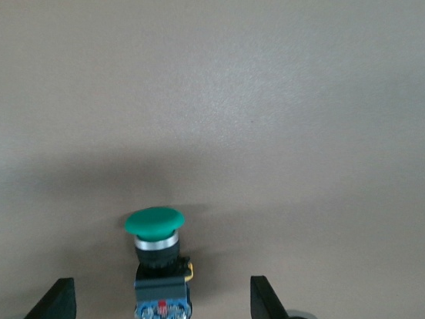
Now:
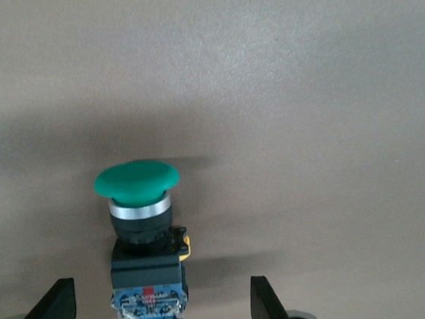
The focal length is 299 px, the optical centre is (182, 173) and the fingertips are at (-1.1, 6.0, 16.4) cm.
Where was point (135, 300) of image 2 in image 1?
[152, 311]
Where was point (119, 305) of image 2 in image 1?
[140, 315]
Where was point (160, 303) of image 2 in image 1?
[170, 313]
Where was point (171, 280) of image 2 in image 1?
[179, 296]
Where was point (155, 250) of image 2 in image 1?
[167, 272]
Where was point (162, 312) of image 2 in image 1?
out of view
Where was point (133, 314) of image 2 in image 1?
out of view
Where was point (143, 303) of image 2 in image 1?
[158, 314]
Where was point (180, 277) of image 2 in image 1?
[185, 293]
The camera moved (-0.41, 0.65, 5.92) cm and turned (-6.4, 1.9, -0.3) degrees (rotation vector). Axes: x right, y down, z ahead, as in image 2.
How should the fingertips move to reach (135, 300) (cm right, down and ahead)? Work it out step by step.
Same point in image 1: (152, 311)
Lens distortion: small
Without the rotation = (152, 311) rotated by (6.4, -1.9, 0.3) degrees = (143, 273)
Shift in y = 273 − 300 = -27 px
Pixels from centre = 273 − 173 = 100 px
Depth = (focal length × move down − pixels from centre × move ahead) / shift = (299 × 0.65 − 100 × 5.92) / (-27) = (194.35 − 592) / (-27) = -397.65 / (-27) = 14.7 cm
Right of the camera = (x − centre x) × depth / focal length = (135 − 182) × 14.7 / 299 = -2.3 cm
Down from the camera = (y − centre y) × depth / focal length = (300 − 173) × 14.7 / 299 = 6.2 cm
Offset = (right, down, depth) − fingertips = (-2.3, 6.2, 14.7) − (-1.1, 6.0, 16.4) = (-1.2, 0.2, -1.7) cm
Would the fingertips close on that exact spot? yes
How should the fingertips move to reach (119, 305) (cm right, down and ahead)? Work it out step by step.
Same point in image 1: (140, 315)
Lens distortion: small
Without the rotation = (140, 315) rotated by (6.4, -1.9, 0.3) degrees = (131, 276)
Shift in y = 276 − 305 = -29 px
Pixels from centre = 276 − 173 = 103 px
Depth = (focal length × move down − pixels from centre × move ahead) / shift = (299 × 0.65 − 103 × 5.92) / (-29) = (194.35 − 609.76) / (-29) = -415.41 / (-29) = 14.3 cm
Right of the camera = (x − centre x) × depth / focal length = (119 − 182) × 14.3 / 299 = -3.0 cm
Down from the camera = (y − centre y) × depth / focal length = (305 − 173) × 14.3 / 299 = 6.3 cm
Offset = (right, down, depth) − fingertips = (-3.0, 6.3, 14.3) − (-1.1, 6.0, 16.4) = (-1.9, 0.3, -2.1) cm
Would the fingertips close on that exact spot? yes
